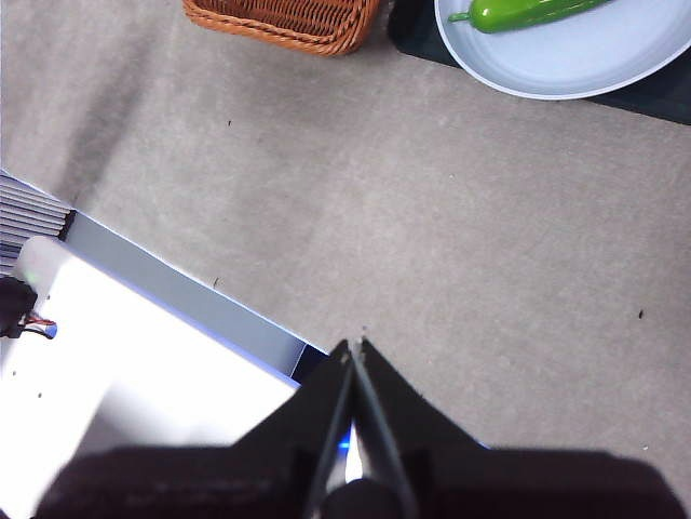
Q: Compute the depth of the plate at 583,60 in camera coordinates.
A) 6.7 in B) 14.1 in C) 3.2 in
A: B)
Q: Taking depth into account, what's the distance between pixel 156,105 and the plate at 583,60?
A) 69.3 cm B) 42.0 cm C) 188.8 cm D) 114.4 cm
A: B)
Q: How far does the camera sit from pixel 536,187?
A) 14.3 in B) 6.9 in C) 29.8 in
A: A)
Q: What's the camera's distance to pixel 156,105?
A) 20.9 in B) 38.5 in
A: A)
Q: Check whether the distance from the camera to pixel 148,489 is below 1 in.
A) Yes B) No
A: B)
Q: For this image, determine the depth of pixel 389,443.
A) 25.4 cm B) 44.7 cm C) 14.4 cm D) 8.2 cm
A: D)
